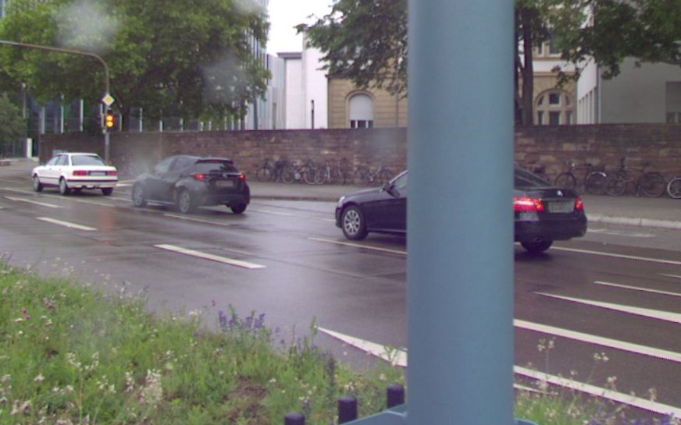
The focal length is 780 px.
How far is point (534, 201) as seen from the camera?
37.9 feet

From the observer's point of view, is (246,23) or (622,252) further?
(246,23)

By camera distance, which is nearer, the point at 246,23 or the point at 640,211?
the point at 640,211

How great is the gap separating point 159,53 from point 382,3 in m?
19.4

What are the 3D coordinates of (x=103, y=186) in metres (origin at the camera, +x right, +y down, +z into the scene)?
(-7.86, -0.85, 25.87)

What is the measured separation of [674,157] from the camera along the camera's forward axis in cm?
2330

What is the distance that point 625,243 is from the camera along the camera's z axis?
1537 cm

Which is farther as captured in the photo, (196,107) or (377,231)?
(196,107)

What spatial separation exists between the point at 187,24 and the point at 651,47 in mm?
24159

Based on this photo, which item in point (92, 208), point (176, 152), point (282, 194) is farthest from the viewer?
point (176, 152)

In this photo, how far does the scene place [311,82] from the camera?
74.7 m

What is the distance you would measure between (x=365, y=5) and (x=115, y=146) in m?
22.1

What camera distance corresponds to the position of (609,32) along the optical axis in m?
24.6

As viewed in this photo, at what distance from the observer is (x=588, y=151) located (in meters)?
24.8

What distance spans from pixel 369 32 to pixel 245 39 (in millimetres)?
17413

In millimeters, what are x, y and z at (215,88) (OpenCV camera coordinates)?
(-7879, -7579, 48298)

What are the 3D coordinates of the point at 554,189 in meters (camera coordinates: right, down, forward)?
(3.14, -0.34, 11.47)

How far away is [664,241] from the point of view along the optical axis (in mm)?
15520

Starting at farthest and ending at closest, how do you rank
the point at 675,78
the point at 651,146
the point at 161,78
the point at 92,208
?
the point at 161,78 → the point at 675,78 → the point at 92,208 → the point at 651,146

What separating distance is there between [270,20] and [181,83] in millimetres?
7530

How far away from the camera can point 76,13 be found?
3825 cm

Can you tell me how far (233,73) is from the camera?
44.7 m

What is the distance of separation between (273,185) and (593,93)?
16460 millimetres
